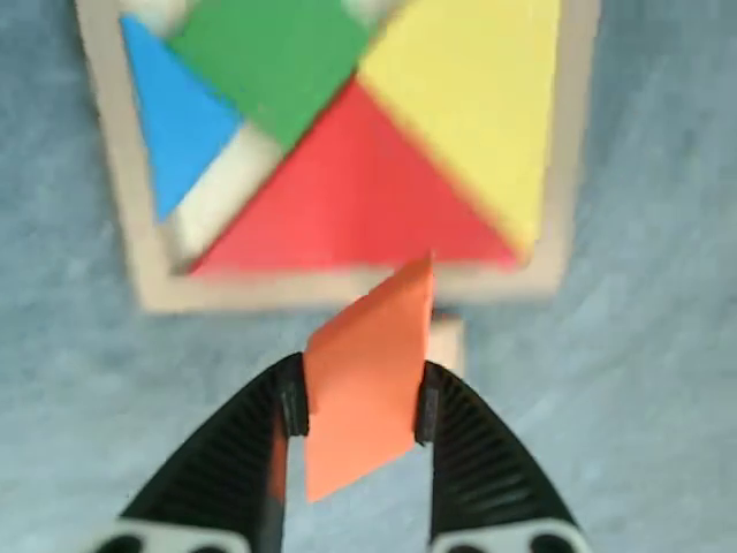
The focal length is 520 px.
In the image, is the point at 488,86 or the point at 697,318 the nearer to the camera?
the point at 488,86

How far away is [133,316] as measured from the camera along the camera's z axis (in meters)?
0.154

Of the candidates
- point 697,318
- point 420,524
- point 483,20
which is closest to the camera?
point 483,20

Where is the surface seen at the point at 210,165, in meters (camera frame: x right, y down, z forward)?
(-0.044, -0.029, 0.133)

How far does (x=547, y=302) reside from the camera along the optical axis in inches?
6.39

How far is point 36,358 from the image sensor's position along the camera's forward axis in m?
0.157

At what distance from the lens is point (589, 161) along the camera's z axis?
0.477 feet

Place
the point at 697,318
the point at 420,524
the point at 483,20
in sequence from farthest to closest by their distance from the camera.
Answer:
1. the point at 420,524
2. the point at 697,318
3. the point at 483,20

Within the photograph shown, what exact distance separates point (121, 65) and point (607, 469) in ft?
0.659

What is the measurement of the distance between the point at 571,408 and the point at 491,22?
126 mm

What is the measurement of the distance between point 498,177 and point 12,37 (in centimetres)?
12.5

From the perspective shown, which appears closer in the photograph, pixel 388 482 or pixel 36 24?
pixel 36 24

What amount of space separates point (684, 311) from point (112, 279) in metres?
0.176

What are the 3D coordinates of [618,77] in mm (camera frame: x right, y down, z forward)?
(62, -52, 137)

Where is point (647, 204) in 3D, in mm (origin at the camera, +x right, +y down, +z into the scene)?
(77, -21, 152)

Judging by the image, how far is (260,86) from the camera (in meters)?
0.123

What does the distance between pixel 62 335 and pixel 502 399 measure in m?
0.139

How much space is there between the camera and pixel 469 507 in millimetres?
81

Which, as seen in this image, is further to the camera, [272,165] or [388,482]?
[388,482]

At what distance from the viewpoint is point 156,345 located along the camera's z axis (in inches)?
6.25

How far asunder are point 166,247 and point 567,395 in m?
0.136

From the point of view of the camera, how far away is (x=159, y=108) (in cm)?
12.5

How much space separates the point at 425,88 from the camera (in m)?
0.126
